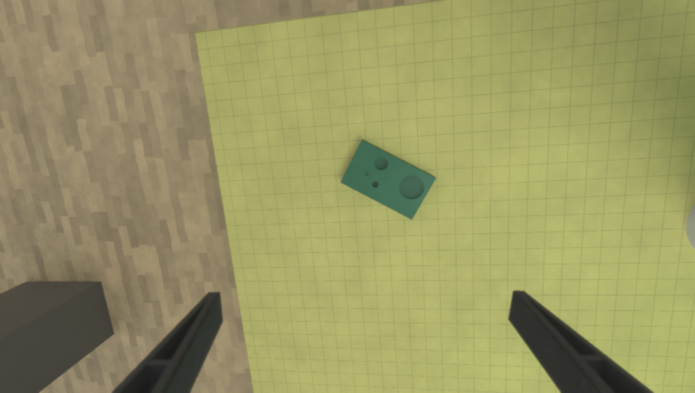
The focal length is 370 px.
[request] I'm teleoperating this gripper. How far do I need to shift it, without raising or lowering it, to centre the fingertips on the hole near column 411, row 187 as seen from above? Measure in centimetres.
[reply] 3.9
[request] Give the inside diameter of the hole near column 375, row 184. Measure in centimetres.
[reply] 0.8
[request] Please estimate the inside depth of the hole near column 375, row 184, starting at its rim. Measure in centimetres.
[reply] 0.6
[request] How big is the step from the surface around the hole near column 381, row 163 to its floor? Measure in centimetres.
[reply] 0.6
